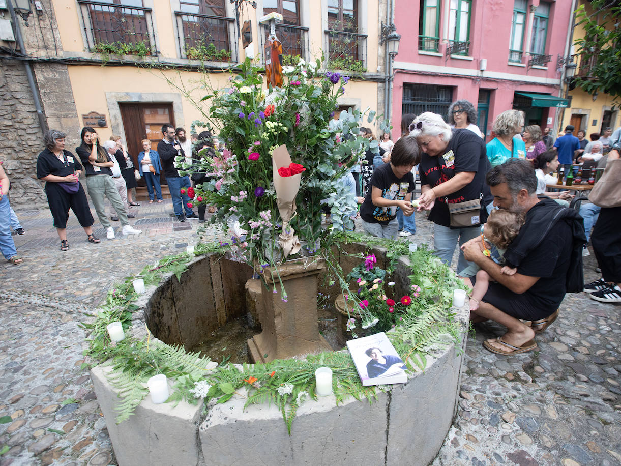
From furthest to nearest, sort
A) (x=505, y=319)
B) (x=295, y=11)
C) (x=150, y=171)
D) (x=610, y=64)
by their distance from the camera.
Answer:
(x=295, y=11), (x=150, y=171), (x=610, y=64), (x=505, y=319)

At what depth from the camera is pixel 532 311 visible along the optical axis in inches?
94.5

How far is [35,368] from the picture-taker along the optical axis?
2.70 meters

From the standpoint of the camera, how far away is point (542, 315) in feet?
7.85

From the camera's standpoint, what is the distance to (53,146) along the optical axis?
5183 mm

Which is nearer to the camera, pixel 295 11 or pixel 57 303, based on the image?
pixel 57 303

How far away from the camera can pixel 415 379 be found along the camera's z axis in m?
1.45

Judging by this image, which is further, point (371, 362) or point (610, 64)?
point (610, 64)

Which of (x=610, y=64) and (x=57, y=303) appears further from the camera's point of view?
(x=610, y=64)

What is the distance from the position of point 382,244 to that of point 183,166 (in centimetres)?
174

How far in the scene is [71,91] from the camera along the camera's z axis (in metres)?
8.26

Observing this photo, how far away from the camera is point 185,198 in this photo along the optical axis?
7.43 meters

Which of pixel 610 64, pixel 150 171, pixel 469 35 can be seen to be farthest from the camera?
pixel 469 35

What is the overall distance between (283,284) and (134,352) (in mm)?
869

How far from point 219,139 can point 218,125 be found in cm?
12

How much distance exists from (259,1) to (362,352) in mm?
10741

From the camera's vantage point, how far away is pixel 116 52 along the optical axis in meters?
8.38

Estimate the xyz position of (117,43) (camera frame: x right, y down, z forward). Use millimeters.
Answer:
(-4700, -4634, 8428)

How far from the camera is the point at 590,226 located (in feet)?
14.0

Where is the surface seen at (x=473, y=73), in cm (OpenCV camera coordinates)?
(613, -597, 1232)

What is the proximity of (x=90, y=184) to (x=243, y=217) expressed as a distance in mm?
5060

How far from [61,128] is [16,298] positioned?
614 centimetres

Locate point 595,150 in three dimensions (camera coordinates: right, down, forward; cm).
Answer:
(780, -226, 885)
